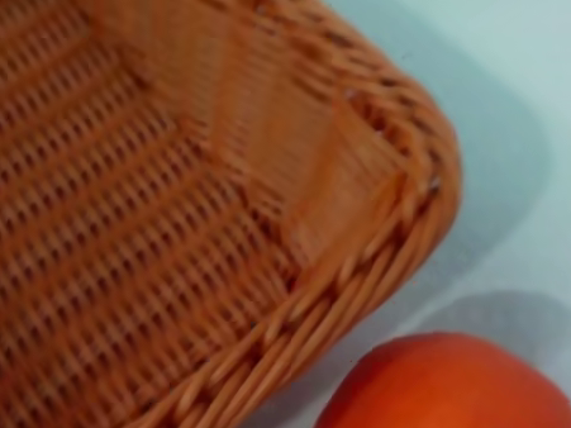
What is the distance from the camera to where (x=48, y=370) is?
30.5 centimetres

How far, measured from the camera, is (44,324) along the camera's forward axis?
0.313 m

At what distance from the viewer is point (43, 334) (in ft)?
1.020

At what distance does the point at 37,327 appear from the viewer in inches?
12.29

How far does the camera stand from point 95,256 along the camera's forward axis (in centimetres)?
32.3

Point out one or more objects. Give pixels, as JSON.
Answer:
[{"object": "orange", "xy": [453, 414]}]

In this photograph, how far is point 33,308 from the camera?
315 millimetres

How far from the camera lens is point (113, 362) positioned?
12.02 inches
